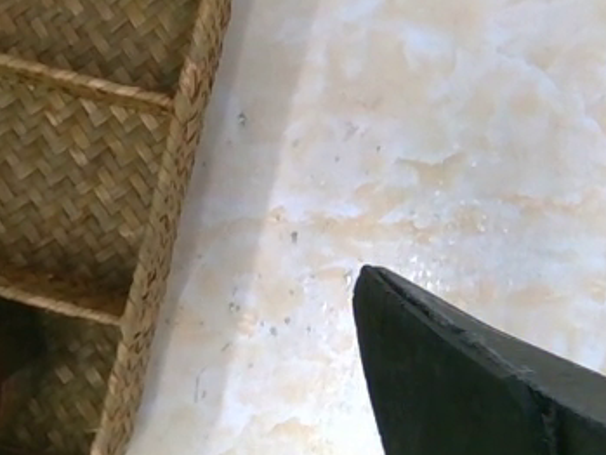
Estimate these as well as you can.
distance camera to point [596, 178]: 13.8 inches
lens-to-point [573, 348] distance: 13.8 inches
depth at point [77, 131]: 12.9 inches
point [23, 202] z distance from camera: 12.9 inches
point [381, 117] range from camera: 13.4 inches
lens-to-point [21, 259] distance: 12.9 inches
